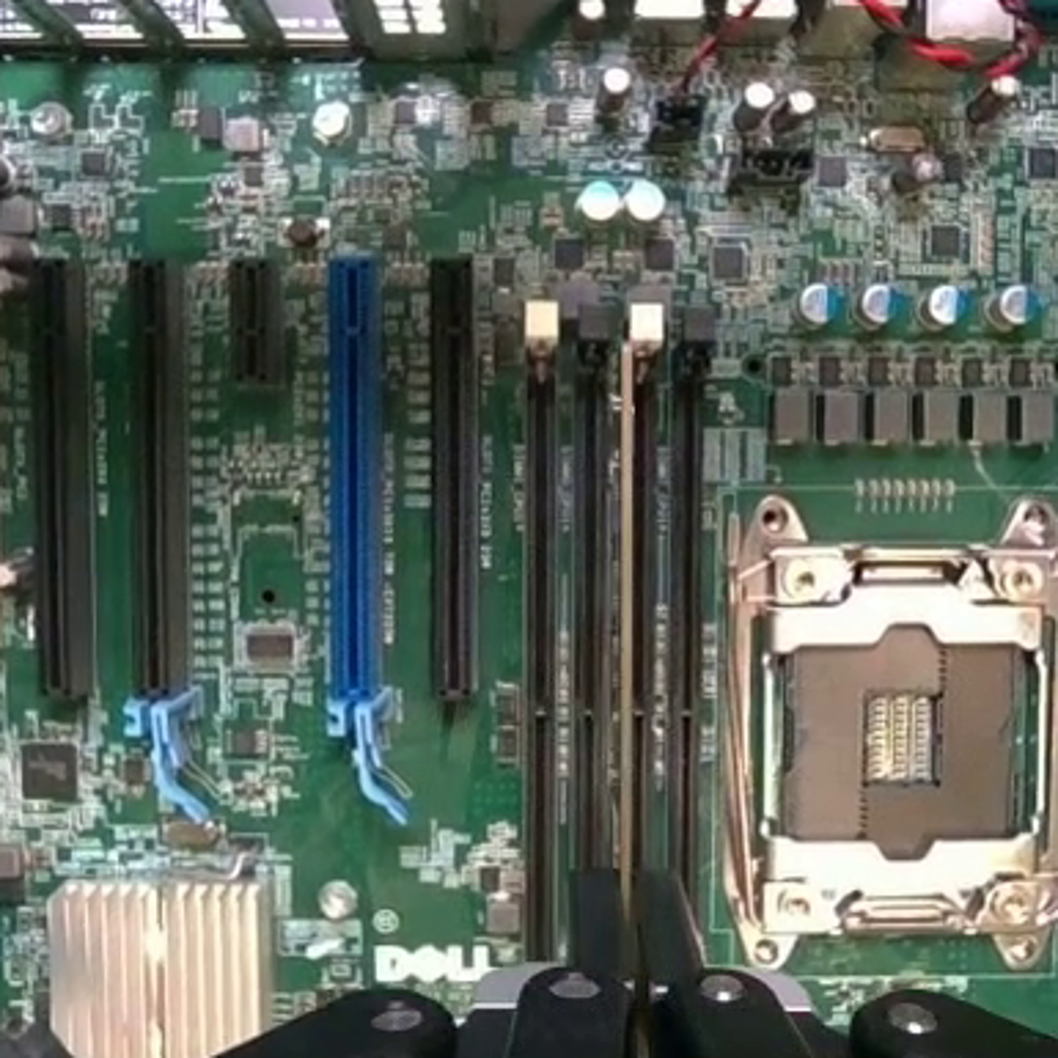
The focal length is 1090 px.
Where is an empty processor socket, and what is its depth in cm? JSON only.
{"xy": [905, 735], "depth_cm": 23.3}
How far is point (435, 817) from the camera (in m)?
0.234
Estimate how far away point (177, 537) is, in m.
0.228
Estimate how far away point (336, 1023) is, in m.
0.098
